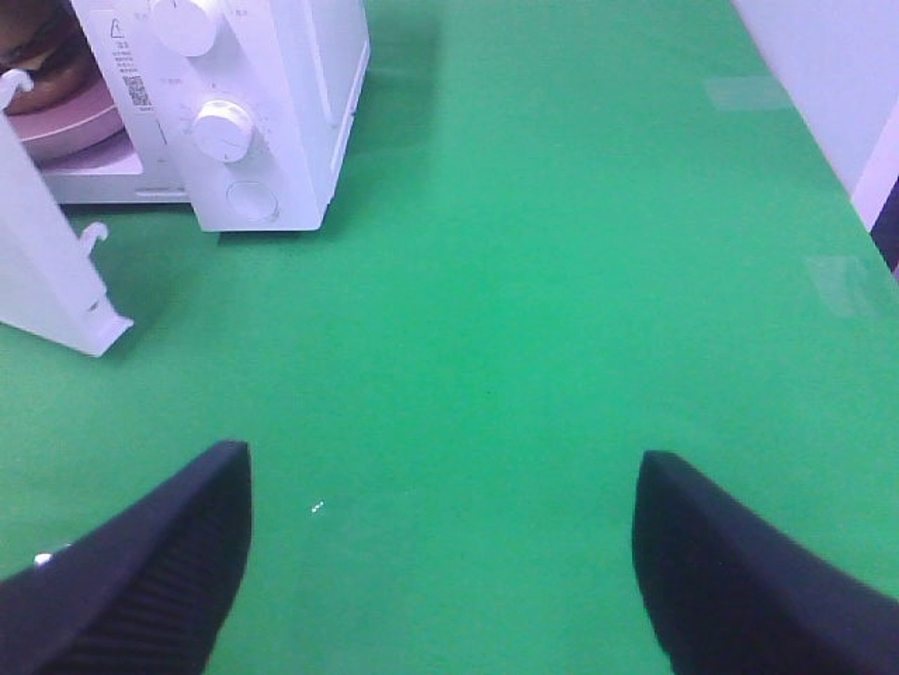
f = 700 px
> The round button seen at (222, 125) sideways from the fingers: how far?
13.8 cm left
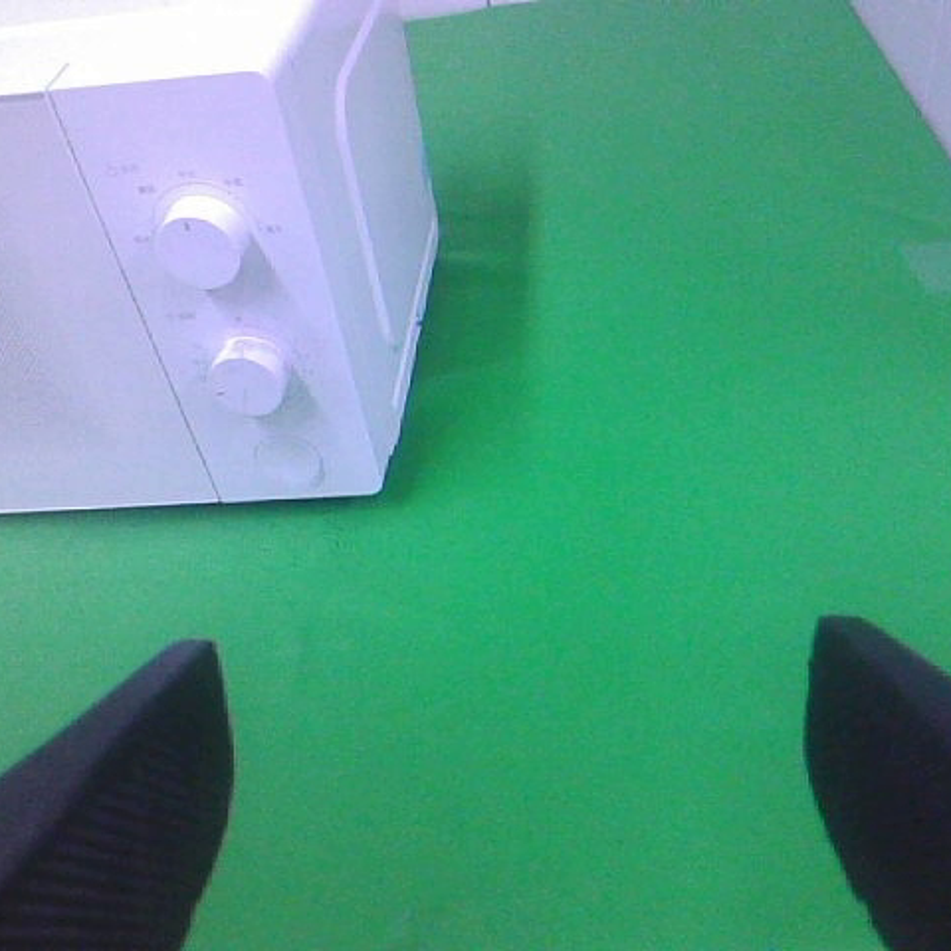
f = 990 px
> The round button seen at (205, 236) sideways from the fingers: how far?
11.7 cm left
